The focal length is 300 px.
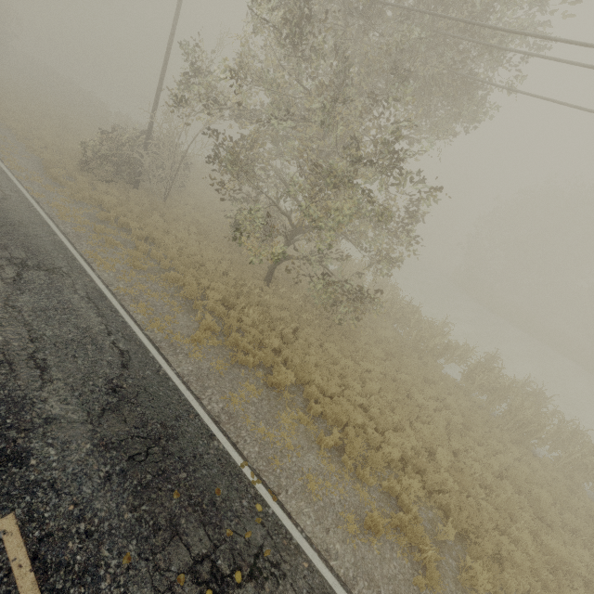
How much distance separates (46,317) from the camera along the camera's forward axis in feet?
25.7

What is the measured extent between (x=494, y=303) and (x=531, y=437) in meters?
28.0

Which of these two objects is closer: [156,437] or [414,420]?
[156,437]

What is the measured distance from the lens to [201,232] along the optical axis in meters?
17.0

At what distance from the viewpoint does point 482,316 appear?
30.7 meters

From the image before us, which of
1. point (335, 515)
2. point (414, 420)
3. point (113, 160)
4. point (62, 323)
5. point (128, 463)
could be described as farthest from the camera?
point (113, 160)

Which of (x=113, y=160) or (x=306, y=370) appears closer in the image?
(x=306, y=370)

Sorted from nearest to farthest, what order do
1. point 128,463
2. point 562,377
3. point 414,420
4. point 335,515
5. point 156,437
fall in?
point 128,463 → point 156,437 → point 335,515 → point 414,420 → point 562,377

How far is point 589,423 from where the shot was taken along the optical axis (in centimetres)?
1969

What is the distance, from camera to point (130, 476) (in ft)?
18.4

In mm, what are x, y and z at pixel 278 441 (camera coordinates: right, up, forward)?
(-472, -3764, 7746)

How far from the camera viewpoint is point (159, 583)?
4582 mm

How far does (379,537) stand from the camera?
22.2 ft

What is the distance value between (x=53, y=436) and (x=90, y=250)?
27.1ft

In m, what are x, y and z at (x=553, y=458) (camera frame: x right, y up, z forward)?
(11.56, -7.29, 13.38)

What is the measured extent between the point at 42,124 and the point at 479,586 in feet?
111

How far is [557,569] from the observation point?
8133 millimetres

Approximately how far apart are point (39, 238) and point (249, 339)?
27.4ft

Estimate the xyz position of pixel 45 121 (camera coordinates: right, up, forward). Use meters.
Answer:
(-19.54, 13.64, 23.03)

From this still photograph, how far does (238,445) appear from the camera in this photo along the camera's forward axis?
24.0ft

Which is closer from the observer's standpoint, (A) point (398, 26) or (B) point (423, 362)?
(A) point (398, 26)

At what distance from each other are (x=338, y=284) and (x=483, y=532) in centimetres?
946
